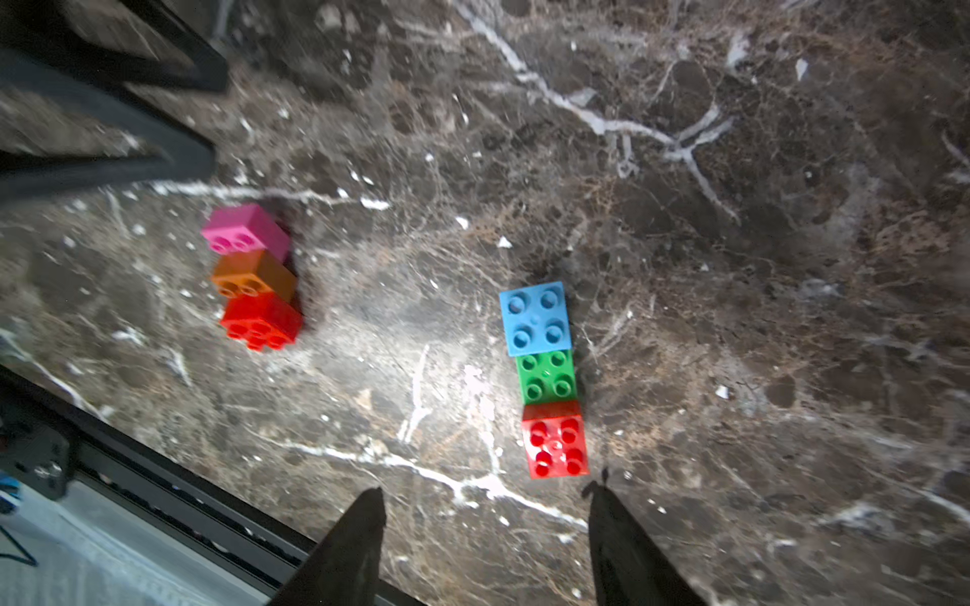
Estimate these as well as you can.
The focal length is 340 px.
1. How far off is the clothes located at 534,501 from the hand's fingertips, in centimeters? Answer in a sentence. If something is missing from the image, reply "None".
None
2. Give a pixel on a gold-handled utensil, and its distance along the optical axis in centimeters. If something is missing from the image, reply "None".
None
3. how far left-right is the lego located at 546,377 relative to the hand
Answer in centimeters. Tell me briefly. If something is missing from the image, reply "None".
Probably 3.7cm to the right.
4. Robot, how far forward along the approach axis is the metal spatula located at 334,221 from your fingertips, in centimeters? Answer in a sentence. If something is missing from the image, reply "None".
None
